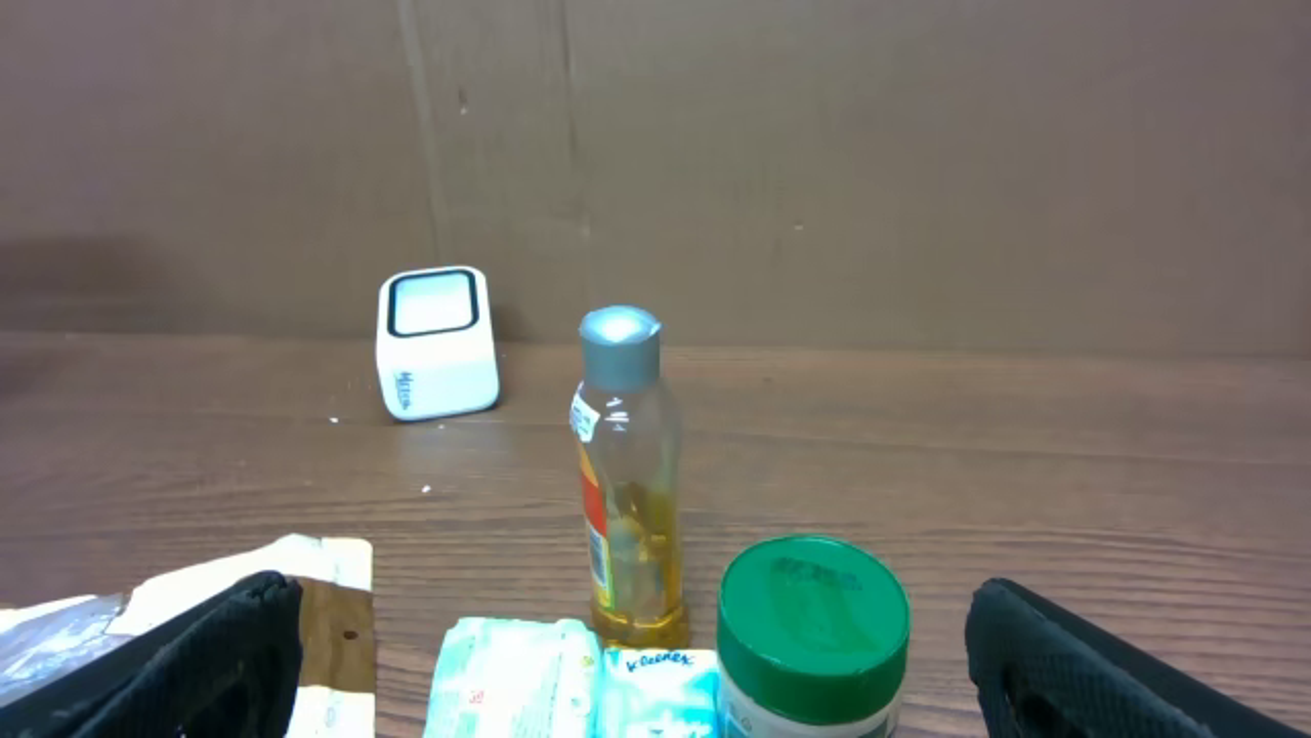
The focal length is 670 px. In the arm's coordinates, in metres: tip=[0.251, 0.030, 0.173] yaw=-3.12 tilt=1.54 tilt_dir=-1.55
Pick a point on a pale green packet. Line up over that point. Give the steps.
Pale green packet: at (517, 673)
Going straight down, the gripper lands: below the image
Offset right in the image ≈ -0.062 m
Offset up in the image ≈ 0.118 m
Image right, in the arm's axes = (cos(yaw), sin(yaw)) = (cos(-3.12), sin(-3.12)) = (-1.000, -0.022)
Image up, in the arm's axes = (-sin(yaw), cos(yaw)) = (0.022, -1.000)
Move = offset right · image right + offset up · image up = -0.062 · (-1.000, -0.022) + 0.118 · (0.022, -1.000) = (0.065, -0.117) m
New position = tip + move = (0.251, 0.030) + (0.065, -0.117) = (0.316, -0.087) m
Length of the move = √(0.065² + (-0.117)²) = 0.134 m
Lined up already (within 0.02 m)? 0.134 ≥ 0.02, so no
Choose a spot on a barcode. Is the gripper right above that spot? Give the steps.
Barcode: at (595, 536)
Going straight down, the gripper lands: below the image
Offset right in the image ≈ -0.031 m
Offset up in the image ≈ 0.156 m
Image right, in the arm's axes = (cos(yaw), sin(yaw)) = (cos(-3.12), sin(-3.12)) = (-1.000, -0.022)
Image up, in the arm's axes = (-sin(yaw), cos(yaw)) = (0.022, -1.000)
Move = offset right · image right + offset up · image up = -0.031 · (-1.000, -0.022) + 0.156 · (0.022, -1.000) = (0.034, -0.155) m
New position = tip + move = (0.251, 0.030) + (0.034, -0.155) = (0.285, -0.125) m
Length of the move = √(0.034² + (-0.155)²) = 0.159 m
Lined up (within 0.02 m)? 0.159 ≥ 0.02, so no
